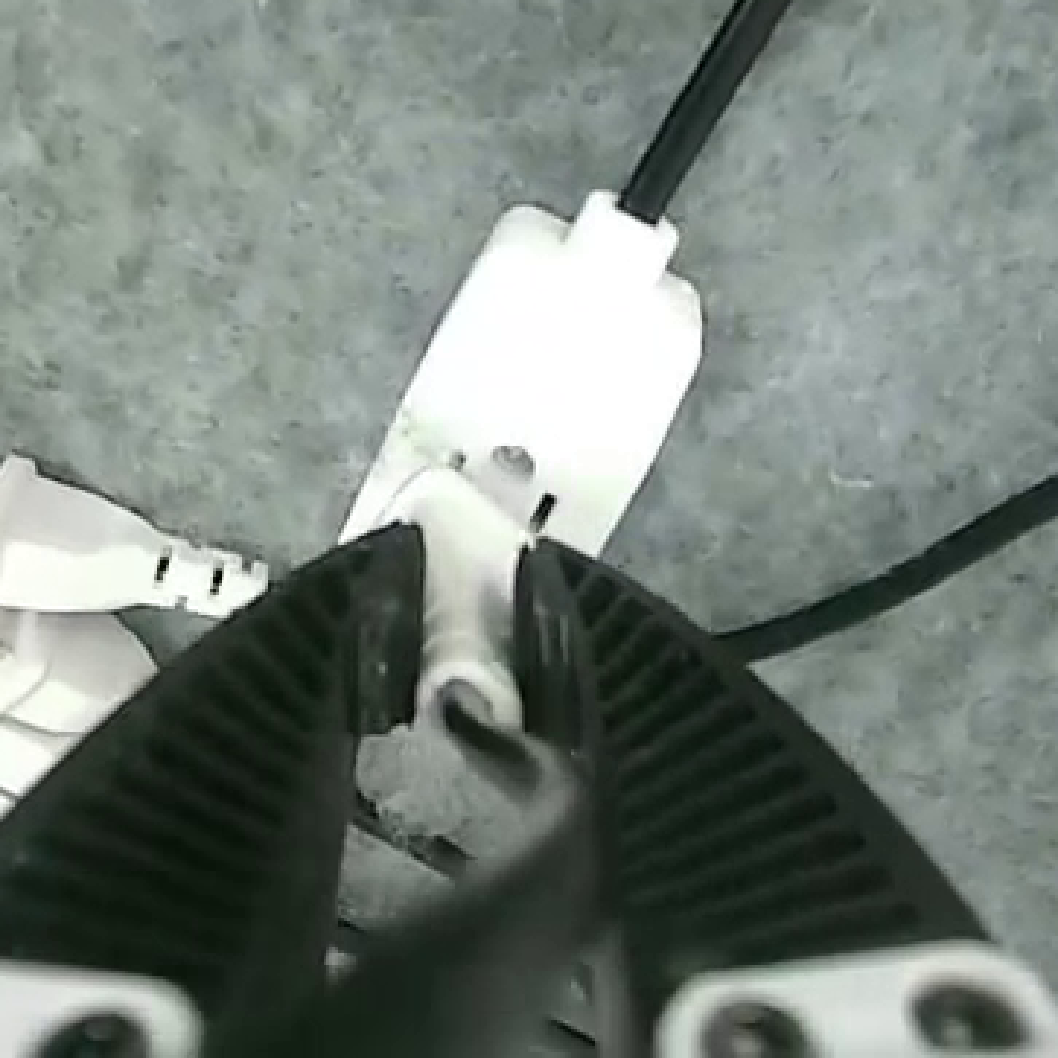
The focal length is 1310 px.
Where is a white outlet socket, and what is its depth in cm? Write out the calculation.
Pixel: (540, 362)
Opposite edges: (429, 342), (657, 452)
Apparent span = √((657 − 429)² + (452 − 342)²) = 253 px
Actual span ≈ 2.9 cm
Depth = focal length × actual span ÷ apparent span = 1310 × 2.9 ÷ 253 = 15.0 cm
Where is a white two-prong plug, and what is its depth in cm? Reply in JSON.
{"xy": [459, 665], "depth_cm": 12.5}
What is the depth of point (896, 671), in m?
0.189
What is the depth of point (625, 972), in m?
0.082
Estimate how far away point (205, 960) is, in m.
0.081
